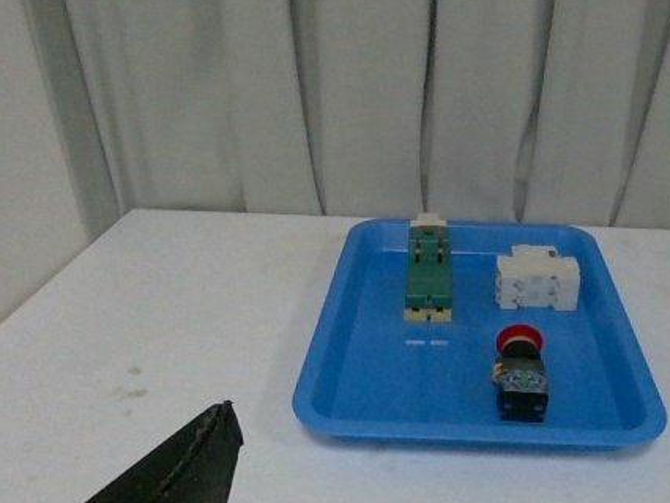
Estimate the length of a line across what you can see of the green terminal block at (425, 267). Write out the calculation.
Actual size ≈ 4.2 cm
Opposite edges: (407, 267), (451, 267)
Size in pixels = 451 - 407 = 44 px
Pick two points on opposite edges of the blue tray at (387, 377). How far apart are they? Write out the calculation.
Actual size ≈ 25.6 cm
Opposite edges: (317, 328), (635, 340)
Size in pixels = sqrt((635 - 317)^2 + (340 - 328)^2) = 318 px
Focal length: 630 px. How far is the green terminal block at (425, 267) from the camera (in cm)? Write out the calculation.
Depth = focal length * actual size / size in pixels = 630 * 4.2 / 44 = 60.1 cm
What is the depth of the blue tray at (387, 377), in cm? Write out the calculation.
Depth = focal length * actual size / size in pixels = 630 * 25.6 / 318 = 50.7 cm
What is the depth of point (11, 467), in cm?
42.5
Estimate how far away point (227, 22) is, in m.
0.619
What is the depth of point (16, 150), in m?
0.586
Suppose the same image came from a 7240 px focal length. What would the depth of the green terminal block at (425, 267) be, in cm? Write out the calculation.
Depth = focal length * actual size / size in pixels = 7240 * 4.2 / 44 = 691.1 cm
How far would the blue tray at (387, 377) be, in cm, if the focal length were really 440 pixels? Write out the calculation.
Depth = focal length * actual size / size in pixels = 440 * 25.6 / 318 = 35.4 cm
